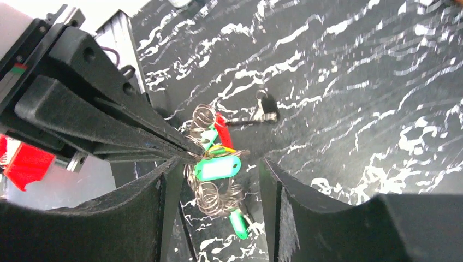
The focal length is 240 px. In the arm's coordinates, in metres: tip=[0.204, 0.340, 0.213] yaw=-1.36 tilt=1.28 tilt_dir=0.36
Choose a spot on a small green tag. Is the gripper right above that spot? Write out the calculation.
Small green tag: at (237, 219)
Spot straight below the gripper: (288, 194)
Gap right in the picture: about -0.068 m
Gap up in the picture: about -0.030 m
Picture right, in the arm's axes = (cos(yaw), sin(yaw)) = (cos(-1.36), sin(-1.36)) = (0.209, -0.978)
Picture up, in the arm's axes = (-sin(yaw), cos(yaw)) = (0.978, 0.209)
Move = gap right * picture right + gap up * picture up = -0.068 * (0.209, -0.978) + (-0.030) * (0.978, 0.209) = (-0.044, 0.060) m
Goal = tip + move = (0.204, 0.340) + (-0.044, 0.060) = (0.160, 0.400) m
Length of the move = sqrt((-0.044)^2 + 0.060^2) = 0.074 m
Lined up (within 0.02 m)? 0.074 >= 0.02, so no
